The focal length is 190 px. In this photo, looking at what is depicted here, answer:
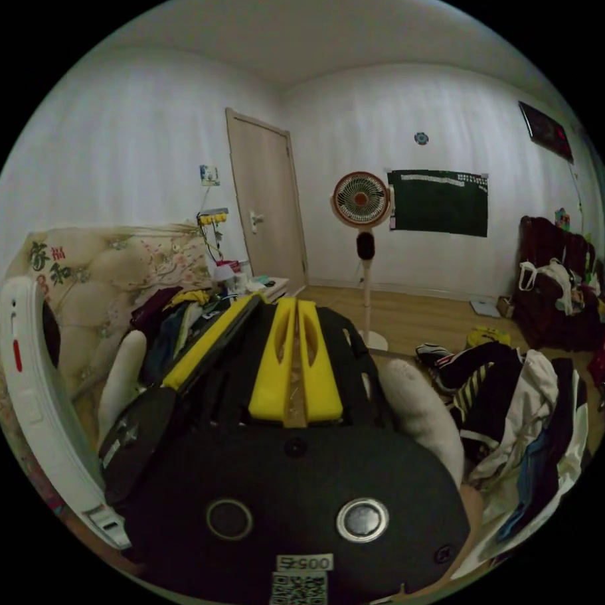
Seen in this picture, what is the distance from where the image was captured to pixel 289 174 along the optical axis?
98.95 inches

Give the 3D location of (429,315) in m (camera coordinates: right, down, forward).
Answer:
(1.641, 0.167, 2.072)

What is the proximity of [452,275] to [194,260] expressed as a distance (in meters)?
3.24

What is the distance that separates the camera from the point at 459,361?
0.58m

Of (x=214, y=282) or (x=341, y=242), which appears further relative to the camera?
(x=341, y=242)

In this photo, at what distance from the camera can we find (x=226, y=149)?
4.981 feet

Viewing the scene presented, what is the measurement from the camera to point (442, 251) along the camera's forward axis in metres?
2.15

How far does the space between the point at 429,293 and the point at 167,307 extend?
10.477 feet

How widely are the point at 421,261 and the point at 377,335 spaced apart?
1475 mm

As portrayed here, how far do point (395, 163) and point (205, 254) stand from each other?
2617 mm

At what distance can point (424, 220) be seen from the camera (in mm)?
2097

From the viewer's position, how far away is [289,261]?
2847 mm

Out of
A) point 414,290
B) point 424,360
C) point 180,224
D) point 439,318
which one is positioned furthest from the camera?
point 414,290

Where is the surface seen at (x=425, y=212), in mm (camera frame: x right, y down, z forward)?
(1684, -1233, 2050)

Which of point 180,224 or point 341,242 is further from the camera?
point 341,242

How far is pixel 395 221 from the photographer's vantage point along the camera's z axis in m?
2.31

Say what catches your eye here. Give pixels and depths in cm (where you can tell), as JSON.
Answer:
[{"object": "padded headboard", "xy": [95, 277]}, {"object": "standing fan", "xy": [361, 203], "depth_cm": 109.5}, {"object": "door", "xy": [268, 203], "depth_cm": 224.1}]

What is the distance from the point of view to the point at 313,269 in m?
3.29
